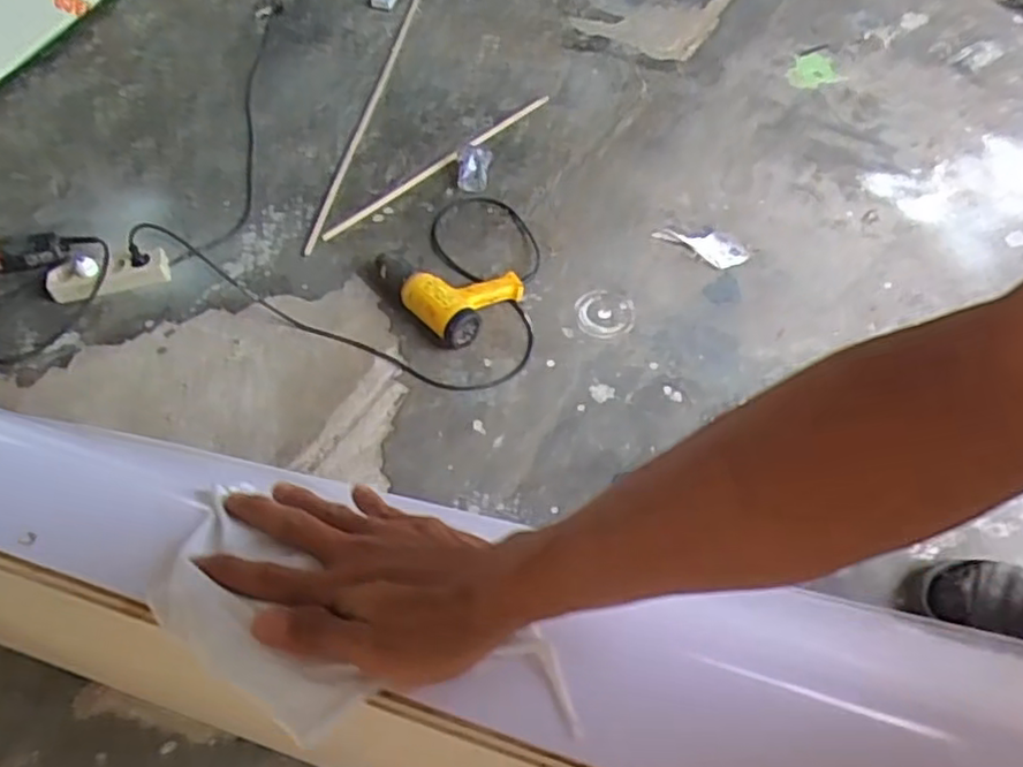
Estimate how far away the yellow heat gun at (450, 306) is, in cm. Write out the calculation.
Opposite edges: (400, 299), (523, 298)
Actual size ≈ 21.1 cm
Size in pixels = √((523 - 400)² + (299 - 298)²) = 123 px
Focal length ≈ 770 px
Depth = focal length · actual size / size in pixels = 770 · 21.1 / 123 = 132.1 cm
